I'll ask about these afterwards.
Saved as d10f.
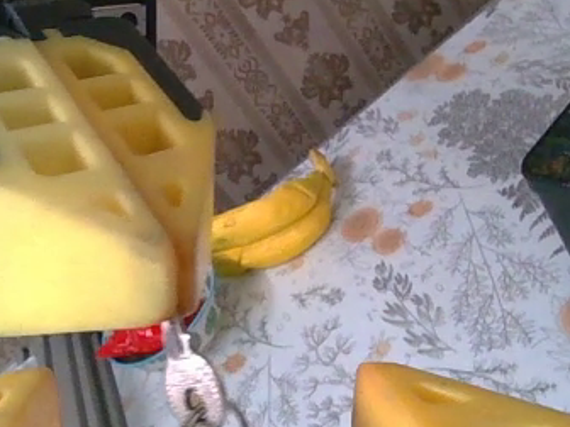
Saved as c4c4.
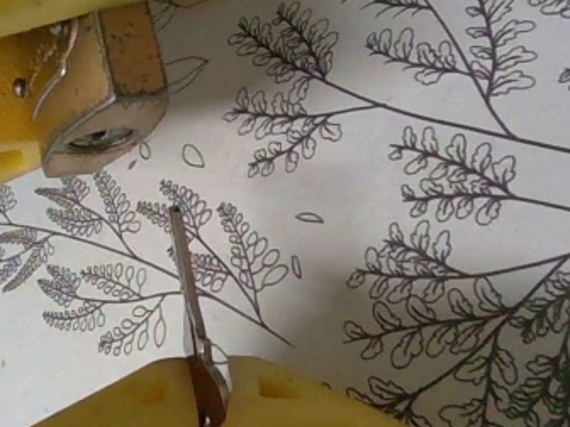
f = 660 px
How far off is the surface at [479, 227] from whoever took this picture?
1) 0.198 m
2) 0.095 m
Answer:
2) 0.095 m
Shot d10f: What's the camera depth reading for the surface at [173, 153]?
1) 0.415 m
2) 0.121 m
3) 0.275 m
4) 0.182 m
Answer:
2) 0.121 m
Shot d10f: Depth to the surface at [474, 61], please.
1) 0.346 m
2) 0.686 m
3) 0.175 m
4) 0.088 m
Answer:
2) 0.686 m
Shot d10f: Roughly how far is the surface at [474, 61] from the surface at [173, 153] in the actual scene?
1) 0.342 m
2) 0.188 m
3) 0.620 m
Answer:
3) 0.620 m
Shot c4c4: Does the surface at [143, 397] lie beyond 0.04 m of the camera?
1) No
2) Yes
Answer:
2) Yes
